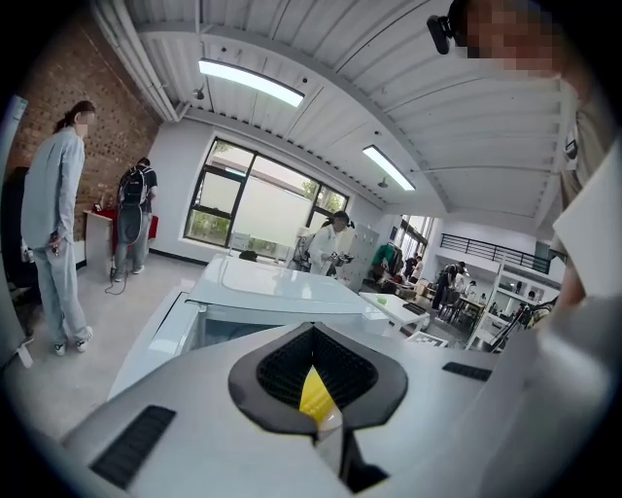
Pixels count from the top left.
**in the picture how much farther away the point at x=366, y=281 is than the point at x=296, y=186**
approx. 1.06 m

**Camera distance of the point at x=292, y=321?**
approx. 0.25 m

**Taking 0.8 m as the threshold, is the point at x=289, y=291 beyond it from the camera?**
no

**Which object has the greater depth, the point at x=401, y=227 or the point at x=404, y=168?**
the point at x=401, y=227

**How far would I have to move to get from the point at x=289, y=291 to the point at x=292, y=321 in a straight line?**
approx. 0.09 m

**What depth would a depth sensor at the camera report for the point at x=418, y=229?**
approx. 5.21 m

